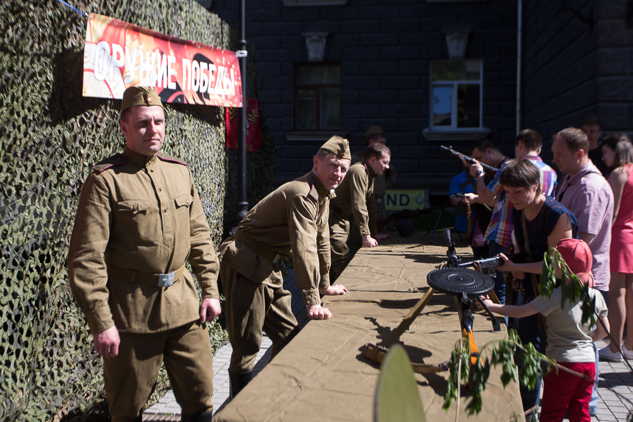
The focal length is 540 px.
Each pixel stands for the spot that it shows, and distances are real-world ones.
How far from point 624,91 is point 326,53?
721 cm

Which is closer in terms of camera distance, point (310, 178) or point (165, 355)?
point (165, 355)

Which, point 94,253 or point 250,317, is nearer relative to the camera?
point 94,253

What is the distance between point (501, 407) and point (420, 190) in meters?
11.0

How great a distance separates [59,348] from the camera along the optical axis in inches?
122

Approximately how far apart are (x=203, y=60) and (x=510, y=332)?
3.94 metres

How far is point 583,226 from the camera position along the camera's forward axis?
3.57 meters

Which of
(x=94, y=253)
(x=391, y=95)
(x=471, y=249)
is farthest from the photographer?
(x=391, y=95)

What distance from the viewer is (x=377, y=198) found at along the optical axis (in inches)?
275

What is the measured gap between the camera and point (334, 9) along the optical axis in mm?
12743

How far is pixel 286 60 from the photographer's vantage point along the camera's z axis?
1296 cm

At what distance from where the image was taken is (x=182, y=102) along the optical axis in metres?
4.39

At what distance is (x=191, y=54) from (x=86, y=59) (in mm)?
1450

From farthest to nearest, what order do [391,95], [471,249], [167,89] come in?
[391,95] → [471,249] → [167,89]

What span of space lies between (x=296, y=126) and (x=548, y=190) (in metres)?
9.57

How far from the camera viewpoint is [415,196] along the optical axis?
12.5 meters

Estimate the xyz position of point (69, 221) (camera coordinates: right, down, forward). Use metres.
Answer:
(-1.43, 0.06, 3.14)

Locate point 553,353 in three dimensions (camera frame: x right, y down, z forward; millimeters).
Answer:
(1170, 704, 2720)

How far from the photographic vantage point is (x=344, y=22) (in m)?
12.7

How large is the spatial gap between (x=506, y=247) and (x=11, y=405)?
3.52 m

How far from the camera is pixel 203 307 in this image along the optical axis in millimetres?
2724

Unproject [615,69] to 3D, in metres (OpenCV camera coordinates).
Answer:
(3.93, -1.85, 7.15)

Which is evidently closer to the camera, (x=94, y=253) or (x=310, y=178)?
(x=94, y=253)
